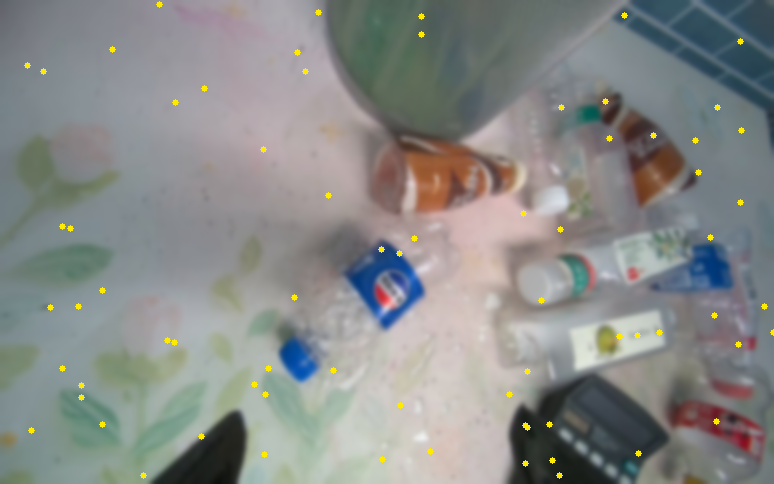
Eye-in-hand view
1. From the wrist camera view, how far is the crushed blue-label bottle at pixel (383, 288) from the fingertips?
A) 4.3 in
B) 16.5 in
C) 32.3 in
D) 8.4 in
A)
